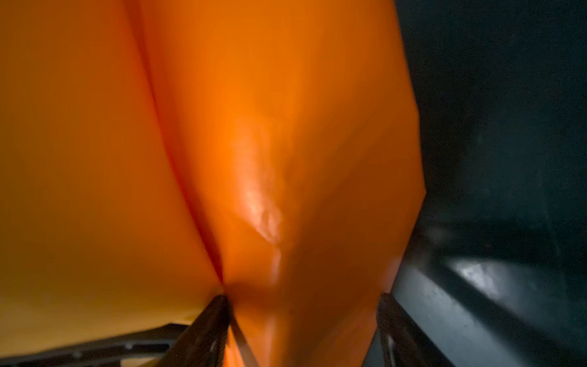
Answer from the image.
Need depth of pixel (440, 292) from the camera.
Estimated at 9.9 cm.
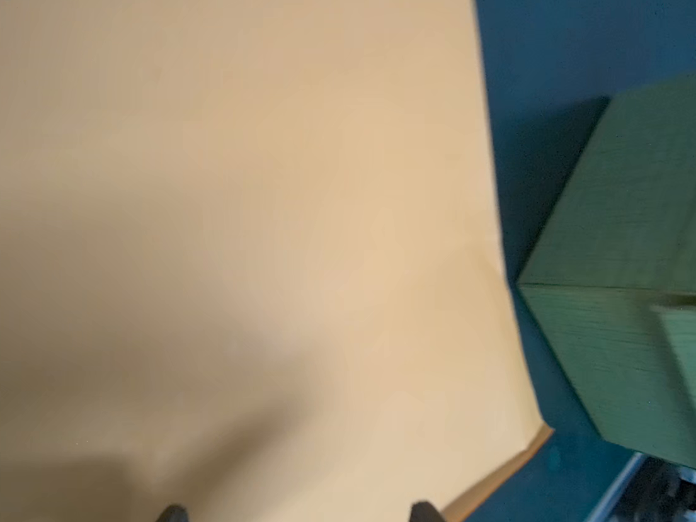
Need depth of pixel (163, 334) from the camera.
Estimated at 9.5 cm.
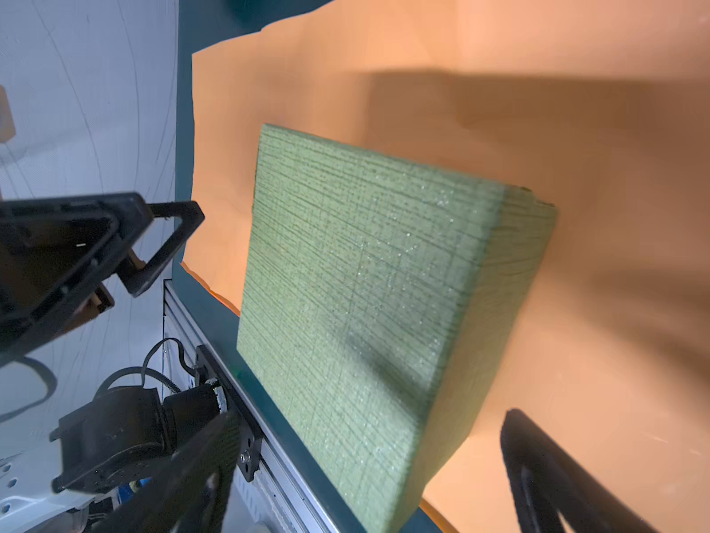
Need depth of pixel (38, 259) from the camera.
Estimated at 14.4 cm.
